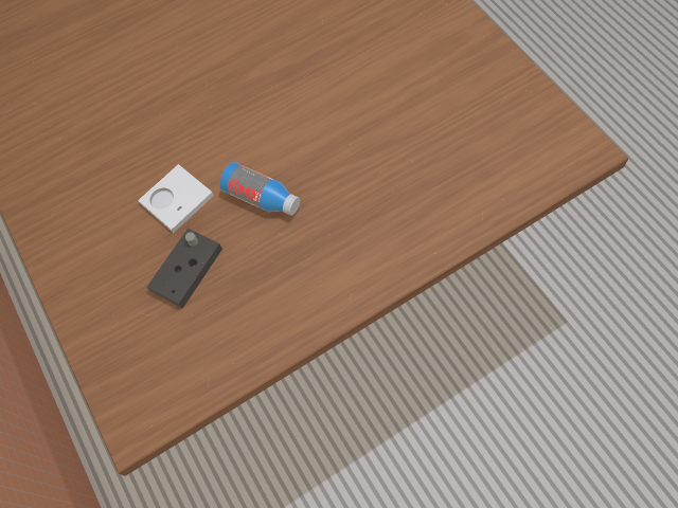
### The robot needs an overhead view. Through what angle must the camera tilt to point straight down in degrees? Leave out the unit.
26

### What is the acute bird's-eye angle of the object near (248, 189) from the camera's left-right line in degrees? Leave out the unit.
29

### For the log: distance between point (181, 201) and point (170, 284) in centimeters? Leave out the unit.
14.5

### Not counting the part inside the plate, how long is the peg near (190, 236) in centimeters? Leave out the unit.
1.8

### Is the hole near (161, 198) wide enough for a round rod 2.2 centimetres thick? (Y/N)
Y

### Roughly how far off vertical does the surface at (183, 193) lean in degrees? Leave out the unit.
90

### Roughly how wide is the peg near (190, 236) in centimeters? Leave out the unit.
1.5

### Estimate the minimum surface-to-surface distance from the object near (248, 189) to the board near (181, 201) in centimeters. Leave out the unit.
1.8

